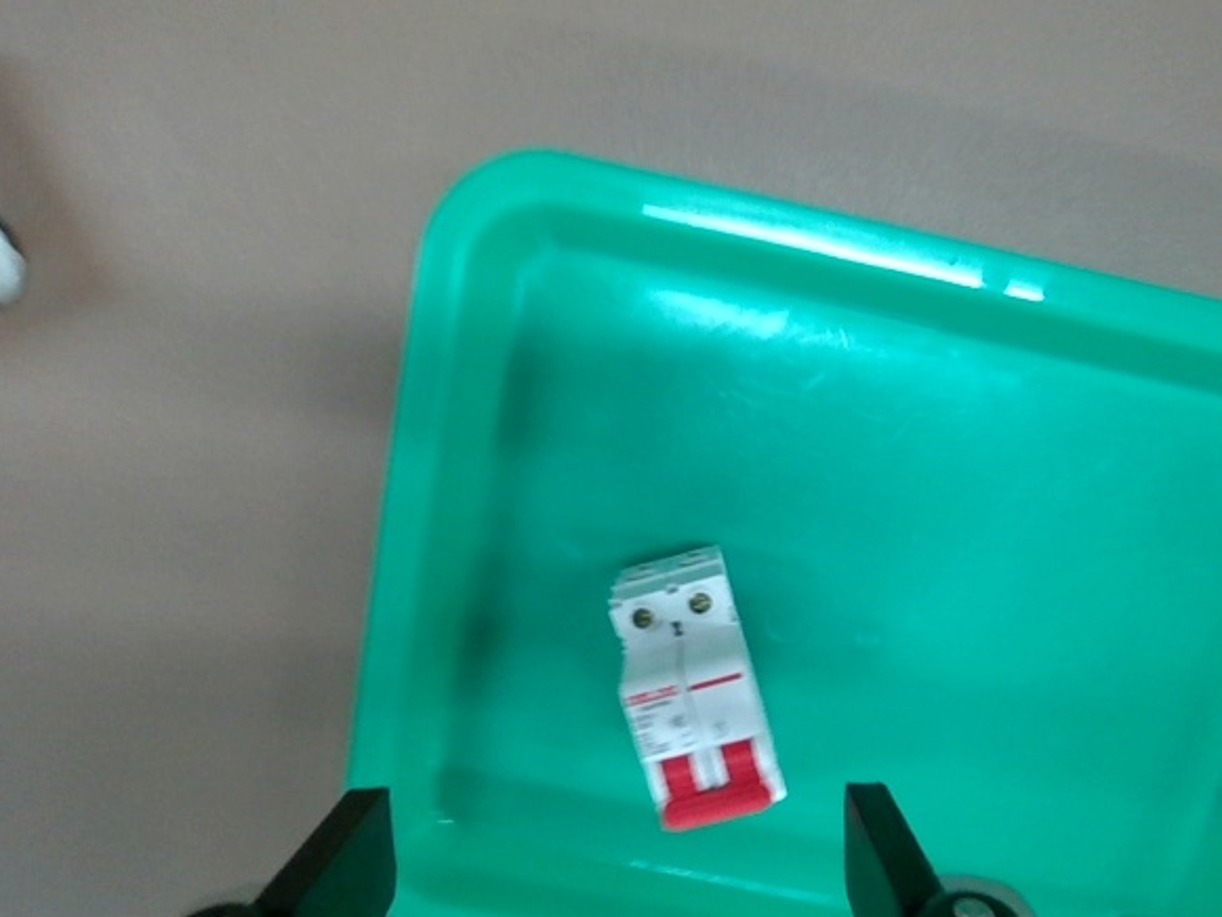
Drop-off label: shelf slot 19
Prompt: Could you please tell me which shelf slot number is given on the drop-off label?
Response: The label gives shelf slot 19.

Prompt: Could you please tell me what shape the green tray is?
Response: Rectangular with rounded corners

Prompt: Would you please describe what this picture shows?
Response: A white circuit breaker with a red switch lies in a green tray on a greyish surface, with dark gripper fingers at the bottom edge.

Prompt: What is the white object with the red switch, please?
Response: A circuit breaker

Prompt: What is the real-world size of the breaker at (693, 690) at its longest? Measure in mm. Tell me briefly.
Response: 83 mm end to end.

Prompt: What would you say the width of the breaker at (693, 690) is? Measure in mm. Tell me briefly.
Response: Something like 37 mm.

